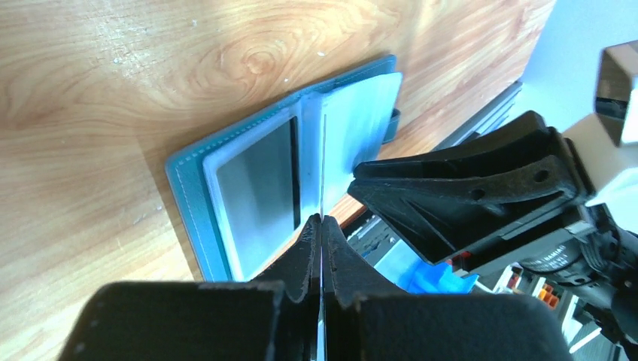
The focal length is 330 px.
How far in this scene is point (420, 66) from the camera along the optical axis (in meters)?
0.258

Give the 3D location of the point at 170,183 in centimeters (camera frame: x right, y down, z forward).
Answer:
(-6.3, 0.0, 13.3)

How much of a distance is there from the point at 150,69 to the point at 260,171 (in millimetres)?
67

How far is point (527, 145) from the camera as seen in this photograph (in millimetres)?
191

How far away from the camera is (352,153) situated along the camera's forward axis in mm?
212

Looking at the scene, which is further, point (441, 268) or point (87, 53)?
point (441, 268)

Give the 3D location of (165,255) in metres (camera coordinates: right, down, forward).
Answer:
(-0.076, 0.034, 0.155)

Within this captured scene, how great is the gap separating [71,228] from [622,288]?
286 millimetres

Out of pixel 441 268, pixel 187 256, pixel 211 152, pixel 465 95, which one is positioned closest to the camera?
pixel 211 152

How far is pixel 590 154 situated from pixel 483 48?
214 mm

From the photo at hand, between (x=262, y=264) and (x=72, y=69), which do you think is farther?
(x=262, y=264)

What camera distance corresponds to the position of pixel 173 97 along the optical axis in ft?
0.391

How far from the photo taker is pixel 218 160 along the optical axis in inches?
5.26

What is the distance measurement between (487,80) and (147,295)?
0.476m

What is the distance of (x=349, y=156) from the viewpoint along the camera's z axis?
211 millimetres

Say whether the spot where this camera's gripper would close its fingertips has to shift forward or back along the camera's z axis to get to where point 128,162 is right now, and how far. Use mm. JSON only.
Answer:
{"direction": "back", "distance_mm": 31}

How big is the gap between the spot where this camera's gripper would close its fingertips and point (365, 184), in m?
0.074

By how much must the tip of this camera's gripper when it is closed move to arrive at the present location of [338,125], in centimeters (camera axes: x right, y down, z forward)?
(0.9, -5.0, 3.4)

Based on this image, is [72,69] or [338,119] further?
[338,119]

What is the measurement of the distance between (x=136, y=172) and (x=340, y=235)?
0.081 m

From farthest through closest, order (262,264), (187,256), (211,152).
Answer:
1. (262,264)
2. (187,256)
3. (211,152)

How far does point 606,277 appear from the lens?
20.3cm

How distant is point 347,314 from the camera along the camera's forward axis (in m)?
0.041

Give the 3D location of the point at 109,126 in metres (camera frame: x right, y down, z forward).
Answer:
(-0.072, -0.019, 0.108)

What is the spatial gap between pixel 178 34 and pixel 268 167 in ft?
0.235

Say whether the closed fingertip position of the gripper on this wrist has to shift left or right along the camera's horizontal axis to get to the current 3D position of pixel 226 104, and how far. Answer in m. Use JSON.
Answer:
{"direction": "left", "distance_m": 0.041}

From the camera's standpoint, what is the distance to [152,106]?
11.5cm
